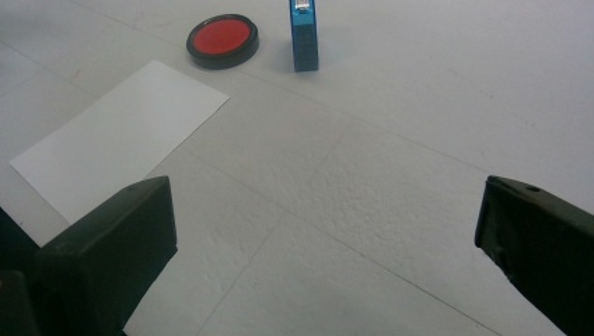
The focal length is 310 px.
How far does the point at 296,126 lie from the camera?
0.775 ft

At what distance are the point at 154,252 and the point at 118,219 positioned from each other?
0.017m

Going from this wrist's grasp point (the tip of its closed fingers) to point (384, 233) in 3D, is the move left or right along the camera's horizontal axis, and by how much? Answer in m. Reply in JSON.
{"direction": "right", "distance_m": 0.045}

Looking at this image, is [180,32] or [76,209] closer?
[76,209]

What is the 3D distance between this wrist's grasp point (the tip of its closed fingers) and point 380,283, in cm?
9.0

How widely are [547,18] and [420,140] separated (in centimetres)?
19.3

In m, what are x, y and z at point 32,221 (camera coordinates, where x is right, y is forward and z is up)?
(-0.185, 0.212, -0.038)

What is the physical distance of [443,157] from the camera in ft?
0.686

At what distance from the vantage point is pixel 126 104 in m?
0.268

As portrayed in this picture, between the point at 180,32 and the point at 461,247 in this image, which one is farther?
the point at 180,32

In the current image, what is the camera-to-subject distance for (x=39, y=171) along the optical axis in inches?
9.29

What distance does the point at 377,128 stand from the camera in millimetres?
228

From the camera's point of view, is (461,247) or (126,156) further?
(126,156)

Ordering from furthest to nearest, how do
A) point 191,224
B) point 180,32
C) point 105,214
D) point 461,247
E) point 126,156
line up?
point 180,32 → point 126,156 → point 191,224 → point 461,247 → point 105,214

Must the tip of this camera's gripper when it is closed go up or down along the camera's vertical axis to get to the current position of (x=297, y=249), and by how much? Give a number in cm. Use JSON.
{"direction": "down", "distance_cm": 4.3}

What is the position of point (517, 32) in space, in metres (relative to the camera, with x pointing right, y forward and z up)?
(0.199, 0.272, 0.121)

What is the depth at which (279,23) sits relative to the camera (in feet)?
1.033

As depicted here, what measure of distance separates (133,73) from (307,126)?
0.604 ft

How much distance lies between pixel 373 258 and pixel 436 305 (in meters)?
0.040

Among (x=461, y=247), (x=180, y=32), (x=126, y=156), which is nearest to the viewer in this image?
(x=461, y=247)

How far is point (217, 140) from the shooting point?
0.774ft

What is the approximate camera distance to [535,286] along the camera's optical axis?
2.83 inches

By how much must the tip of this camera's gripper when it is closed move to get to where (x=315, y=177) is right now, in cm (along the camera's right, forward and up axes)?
(0.5, 9.7, 0.0)

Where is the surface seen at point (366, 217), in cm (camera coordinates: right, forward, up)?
(4.4, 19.1, -3.1)

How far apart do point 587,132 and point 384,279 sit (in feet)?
0.589

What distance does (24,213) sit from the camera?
217mm

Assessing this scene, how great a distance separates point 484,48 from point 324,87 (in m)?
0.146
